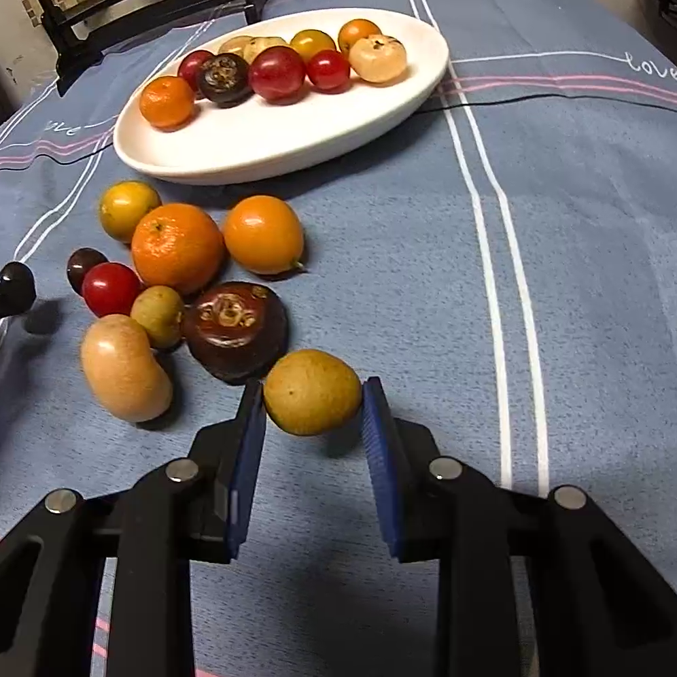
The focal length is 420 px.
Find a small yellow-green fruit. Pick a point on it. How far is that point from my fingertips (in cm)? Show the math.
Where the fingertips would meet: pixel (318, 400), depth ~ 12.9 cm
Small yellow-green fruit: pixel (313, 392), depth ~ 10.9 cm
Forward = object depth - fingertip depth = 10.9 - 12.9 = -2.0 cm
Right of the fingertips ~ -0.2 cm
Down from the fingertips ~ -0.8 cm
Straight-line distance = sqrt(forward**2 + right**2 + down**2) = sqrt((-2.0)**2 + (-0.2)**2 + (-0.8)**2) = 2.2 cm
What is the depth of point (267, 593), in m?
0.11
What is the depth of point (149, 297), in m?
0.18
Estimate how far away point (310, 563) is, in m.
0.12
